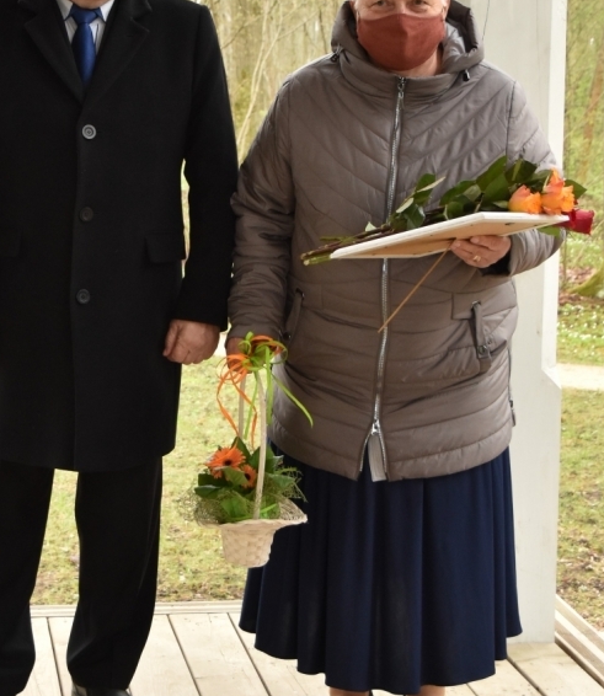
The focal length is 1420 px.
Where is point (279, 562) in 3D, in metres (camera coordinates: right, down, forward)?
(-0.05, 0.45, 3.06)

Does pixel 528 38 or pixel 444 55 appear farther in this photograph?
pixel 528 38

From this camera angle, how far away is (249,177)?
2.96 m

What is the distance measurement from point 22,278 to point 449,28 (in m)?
1.02

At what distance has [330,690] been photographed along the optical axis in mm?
3275

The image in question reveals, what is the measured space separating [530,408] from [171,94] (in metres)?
1.31

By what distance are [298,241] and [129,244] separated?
1.15ft

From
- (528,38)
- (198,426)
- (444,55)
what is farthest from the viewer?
(198,426)

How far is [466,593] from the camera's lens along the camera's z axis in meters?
3.00

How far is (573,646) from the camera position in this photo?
3.74 meters

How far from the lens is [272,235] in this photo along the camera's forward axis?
9.66ft

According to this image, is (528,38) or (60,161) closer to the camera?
(60,161)

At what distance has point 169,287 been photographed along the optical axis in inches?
119

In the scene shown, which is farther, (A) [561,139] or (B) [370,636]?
(A) [561,139]

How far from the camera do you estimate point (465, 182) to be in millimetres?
2651

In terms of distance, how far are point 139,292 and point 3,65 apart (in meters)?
0.55

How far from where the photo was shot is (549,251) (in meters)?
2.82

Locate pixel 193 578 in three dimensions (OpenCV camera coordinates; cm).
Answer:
(-38, 80, 501)

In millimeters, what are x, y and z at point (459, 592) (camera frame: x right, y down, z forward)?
(319, 496, 2984)

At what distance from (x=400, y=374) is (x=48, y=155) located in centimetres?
85

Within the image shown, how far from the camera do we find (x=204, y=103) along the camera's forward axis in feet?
9.87

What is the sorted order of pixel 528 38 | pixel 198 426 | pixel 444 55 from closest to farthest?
pixel 444 55 < pixel 528 38 < pixel 198 426

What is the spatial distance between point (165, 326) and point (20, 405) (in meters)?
0.35
